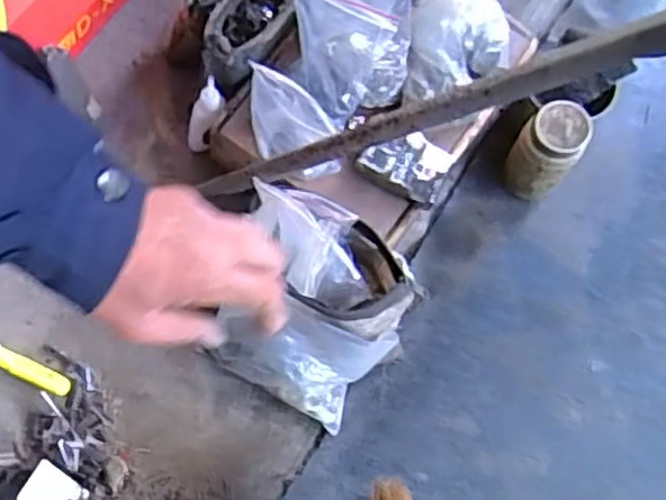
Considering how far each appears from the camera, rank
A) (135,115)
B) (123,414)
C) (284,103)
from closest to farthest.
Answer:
(284,103) → (123,414) → (135,115)

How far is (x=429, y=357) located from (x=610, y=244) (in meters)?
0.192

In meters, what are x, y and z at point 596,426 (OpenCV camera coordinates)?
(0.212, 0.146, 0.621)

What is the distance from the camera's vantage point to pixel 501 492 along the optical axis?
0.594 m

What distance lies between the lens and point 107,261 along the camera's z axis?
39.0cm

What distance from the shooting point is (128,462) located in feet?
1.802

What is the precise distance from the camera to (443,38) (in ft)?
1.955

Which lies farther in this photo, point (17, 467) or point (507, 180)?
point (507, 180)

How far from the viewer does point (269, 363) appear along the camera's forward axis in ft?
1.827

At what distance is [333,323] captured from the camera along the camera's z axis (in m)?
0.516

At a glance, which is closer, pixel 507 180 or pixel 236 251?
pixel 236 251

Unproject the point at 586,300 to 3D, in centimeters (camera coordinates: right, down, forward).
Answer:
(21.1, 4.6, 65.6)

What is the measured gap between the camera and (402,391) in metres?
0.608

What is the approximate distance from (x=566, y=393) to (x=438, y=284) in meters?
0.137

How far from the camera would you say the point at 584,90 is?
669mm

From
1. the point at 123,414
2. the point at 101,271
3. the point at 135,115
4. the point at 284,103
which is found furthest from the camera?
the point at 135,115

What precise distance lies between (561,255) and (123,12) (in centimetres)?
44.4

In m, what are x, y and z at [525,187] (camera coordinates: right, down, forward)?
(0.158, -0.050, 0.656)

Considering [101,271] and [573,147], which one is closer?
[101,271]

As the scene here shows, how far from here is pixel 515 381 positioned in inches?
24.51

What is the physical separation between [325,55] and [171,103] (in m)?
0.156

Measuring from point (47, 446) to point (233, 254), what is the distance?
25.0 centimetres

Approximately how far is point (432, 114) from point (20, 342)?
37.0cm
